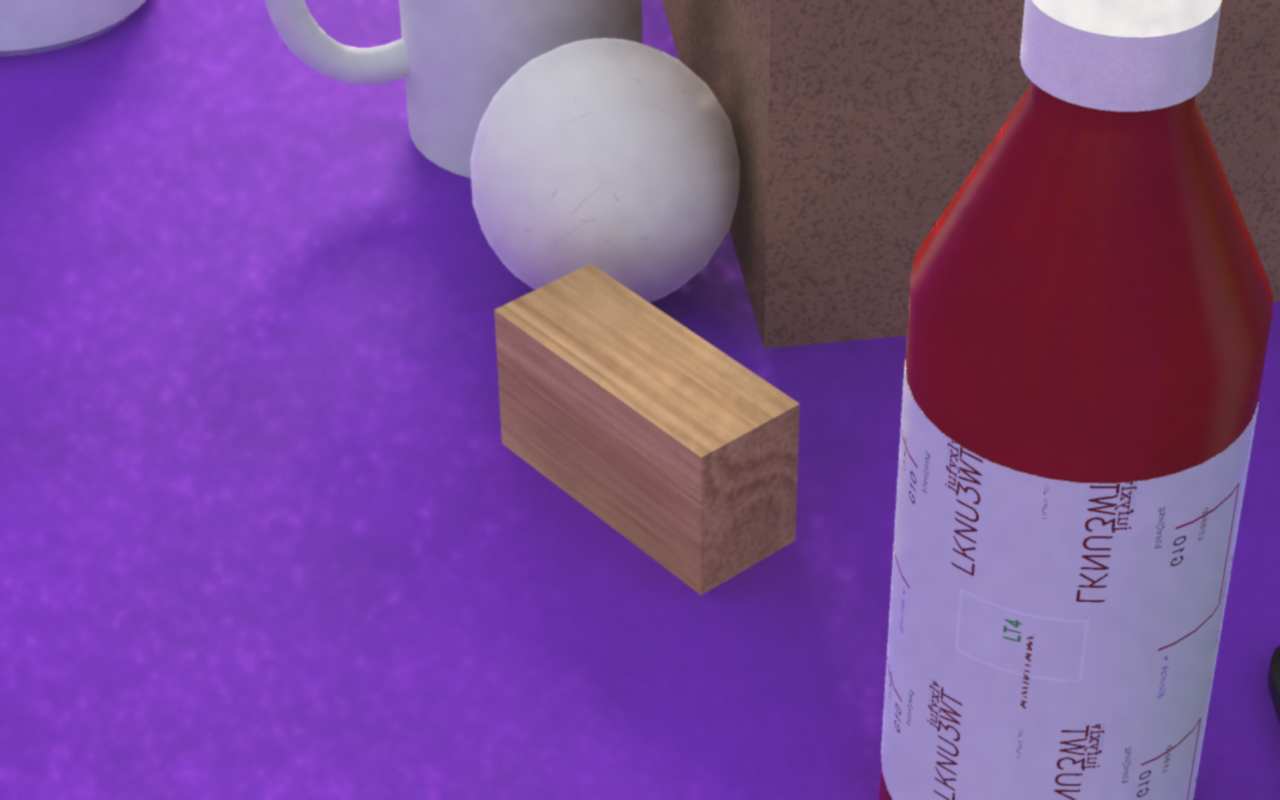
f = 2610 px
range to the ball at [605, 168]:
61 centimetres.
the point at [79, 27] distance to camera:
76 centimetres.
camera depth of the bottle at [1075, 429]:
42 centimetres.
lens-to-block at [648, 426] distance:
56 centimetres.
the point at [801, 637] to the ball at [605, 168] straight line:
12 centimetres.
